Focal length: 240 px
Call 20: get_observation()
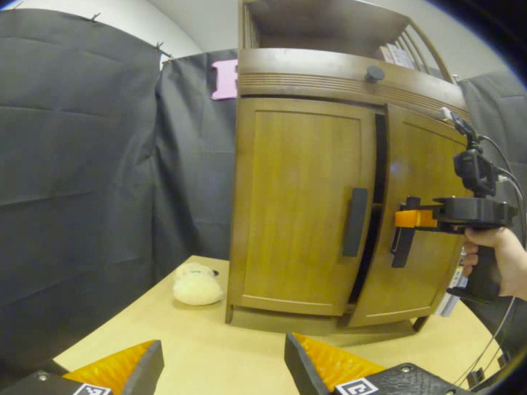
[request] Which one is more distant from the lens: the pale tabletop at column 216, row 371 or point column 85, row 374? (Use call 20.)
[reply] the pale tabletop at column 216, row 371
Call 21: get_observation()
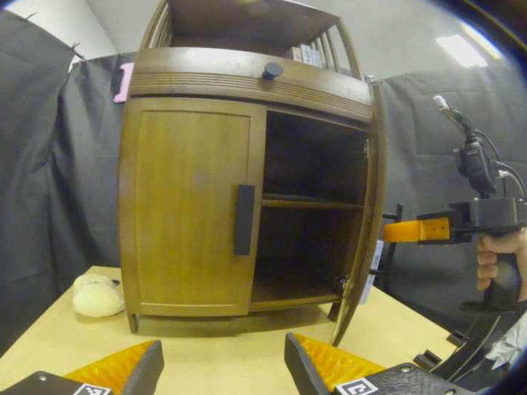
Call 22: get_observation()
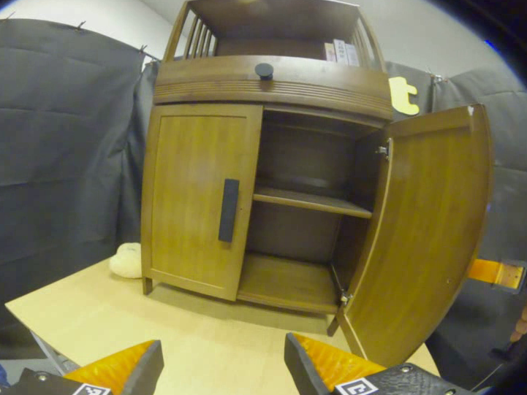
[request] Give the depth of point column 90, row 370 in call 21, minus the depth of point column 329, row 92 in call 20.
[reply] -14.2 inches
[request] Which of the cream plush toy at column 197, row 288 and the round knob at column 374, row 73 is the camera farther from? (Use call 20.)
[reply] the cream plush toy
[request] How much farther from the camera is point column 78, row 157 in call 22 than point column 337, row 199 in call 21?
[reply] 8.4 inches
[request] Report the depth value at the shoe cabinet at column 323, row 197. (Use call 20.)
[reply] 17.8 inches
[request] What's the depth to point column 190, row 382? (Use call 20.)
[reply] 11.2 inches
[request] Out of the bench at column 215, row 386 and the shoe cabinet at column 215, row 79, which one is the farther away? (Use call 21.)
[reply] the shoe cabinet
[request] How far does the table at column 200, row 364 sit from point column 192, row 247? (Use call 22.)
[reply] 12.7 inches
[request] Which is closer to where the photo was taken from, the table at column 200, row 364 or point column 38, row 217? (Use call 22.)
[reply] the table at column 200, row 364
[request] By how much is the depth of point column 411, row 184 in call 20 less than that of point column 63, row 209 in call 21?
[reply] 17.2 inches
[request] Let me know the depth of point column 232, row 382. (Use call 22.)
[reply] 13.0 inches
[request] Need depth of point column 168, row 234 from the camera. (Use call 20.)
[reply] 46.5 inches
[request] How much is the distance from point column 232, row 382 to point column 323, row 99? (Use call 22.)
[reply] 27.4 inches
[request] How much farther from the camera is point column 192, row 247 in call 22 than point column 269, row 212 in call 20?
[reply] 3.0 inches
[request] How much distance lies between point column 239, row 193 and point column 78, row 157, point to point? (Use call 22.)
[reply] 38.3 inches
